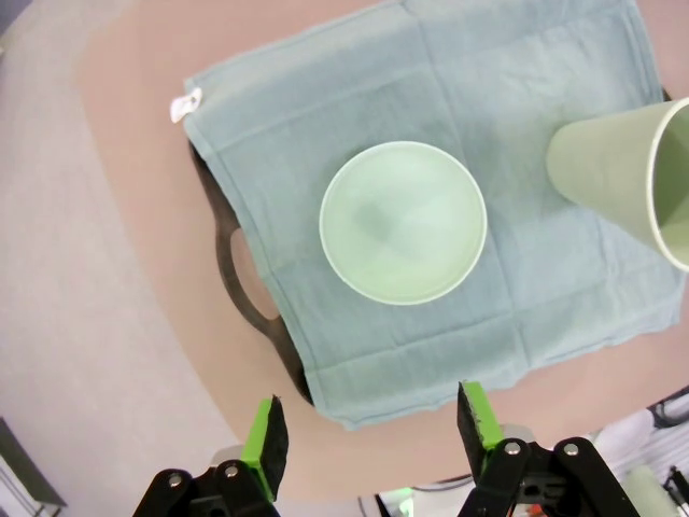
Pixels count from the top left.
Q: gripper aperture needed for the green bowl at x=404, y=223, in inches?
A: I'd estimate 4.5 in.
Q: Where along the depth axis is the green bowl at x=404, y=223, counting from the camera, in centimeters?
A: Its depth is about 30.5 cm.
